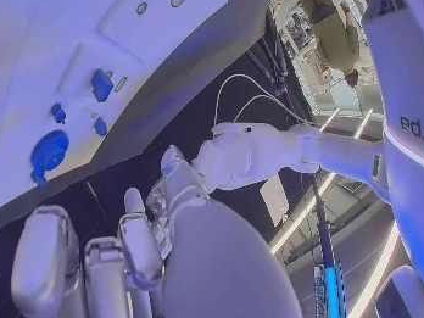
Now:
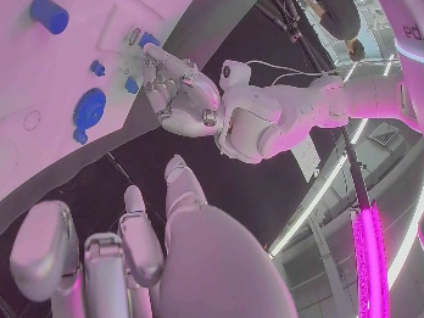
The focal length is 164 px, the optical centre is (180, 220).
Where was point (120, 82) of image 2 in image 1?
[85, 125]
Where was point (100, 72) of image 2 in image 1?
[60, 118]
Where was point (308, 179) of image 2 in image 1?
[276, 224]
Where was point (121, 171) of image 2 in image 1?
[92, 194]
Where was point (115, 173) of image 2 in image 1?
[83, 195]
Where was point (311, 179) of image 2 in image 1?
[279, 224]
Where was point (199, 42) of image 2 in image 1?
[180, 84]
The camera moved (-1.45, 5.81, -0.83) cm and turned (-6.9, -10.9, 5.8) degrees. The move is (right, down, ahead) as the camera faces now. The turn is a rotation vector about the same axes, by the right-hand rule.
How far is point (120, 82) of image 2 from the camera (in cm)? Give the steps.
Same point in image 1: (85, 125)
Lens distortion: too large to triangulate
Depth by eye ≈ 24.2 cm
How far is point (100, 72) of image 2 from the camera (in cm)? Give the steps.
Same point in image 1: (60, 118)
Lens distortion: too large to triangulate
Depth by eye ≈ 16.7 cm
